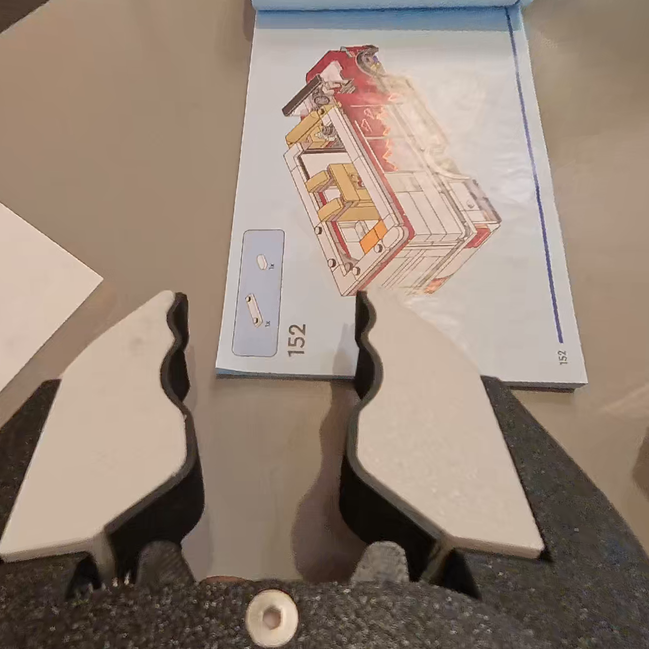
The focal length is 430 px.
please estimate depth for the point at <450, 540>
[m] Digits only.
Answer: 0.064
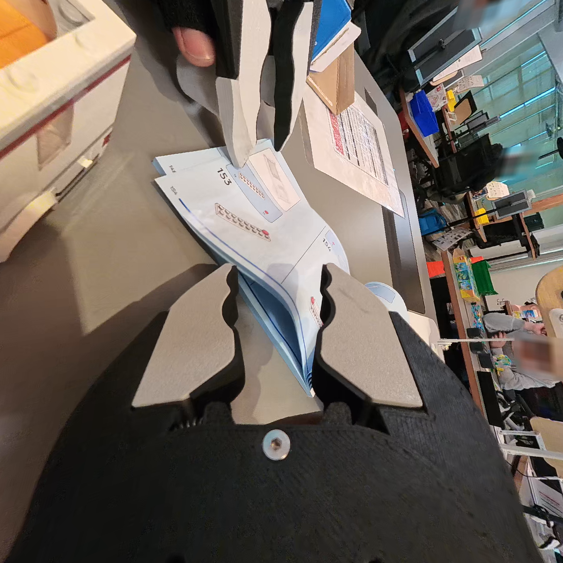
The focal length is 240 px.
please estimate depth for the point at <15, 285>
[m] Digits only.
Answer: 0.094
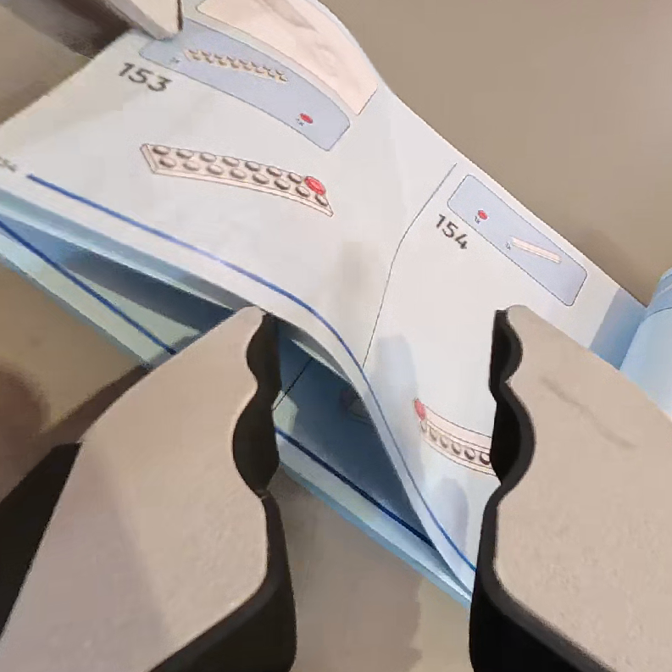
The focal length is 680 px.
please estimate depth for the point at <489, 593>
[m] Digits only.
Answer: 0.070
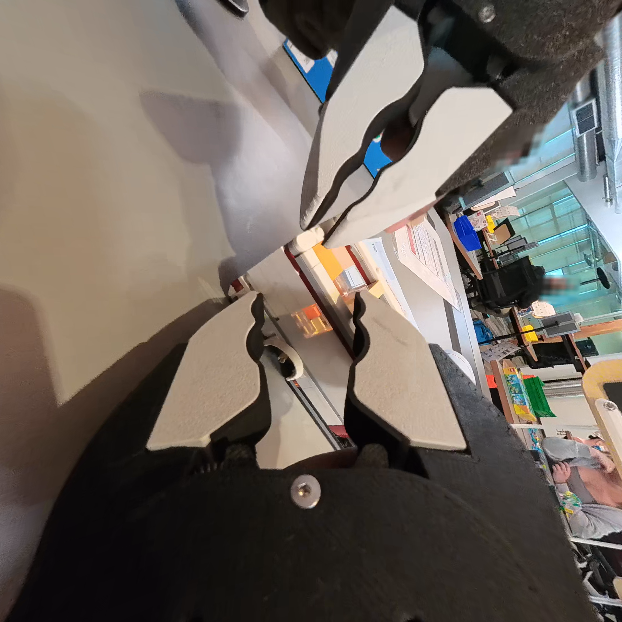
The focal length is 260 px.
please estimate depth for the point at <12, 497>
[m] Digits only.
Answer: 0.082
